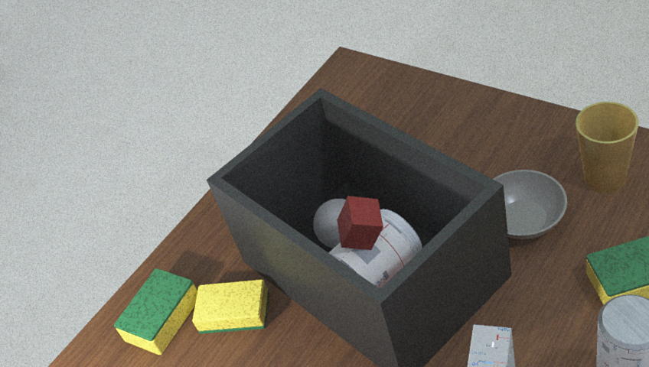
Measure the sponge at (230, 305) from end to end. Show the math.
Actual span ~ 9.5 cm
Edge pixels: (194, 309), (267, 303)
Span in pixels = sqrt((267 - 194)**2 + (309 - 303)**2) = 73 px
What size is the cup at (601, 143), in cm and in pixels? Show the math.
Actual span ~ 11.8 cm
Edge pixels: (591, 189), (611, 102)
Span in pixels = sqrt((611 - 591)**2 + (189 - 102)**2) = 89 px
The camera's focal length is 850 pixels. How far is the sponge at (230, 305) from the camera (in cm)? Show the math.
Distance from the camera = focal length * actual span / span in pixels = 850 * 9.5 / 73 = 110.6 cm
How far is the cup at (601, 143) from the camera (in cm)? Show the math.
Distance from the camera = focal length * actual span / span in pixels = 850 * 11.8 / 89 = 112.7 cm
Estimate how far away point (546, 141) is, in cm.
120.8
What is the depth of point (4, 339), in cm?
207.5
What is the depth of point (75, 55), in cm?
284.4
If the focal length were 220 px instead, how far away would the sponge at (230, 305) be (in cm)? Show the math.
Distance from the camera = focal length * actual span / span in pixels = 220 * 9.5 / 73 = 28.6 cm
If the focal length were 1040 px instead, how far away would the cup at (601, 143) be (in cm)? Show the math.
Distance from the camera = focal length * actual span / span in pixels = 1040 * 11.8 / 89 = 137.9 cm
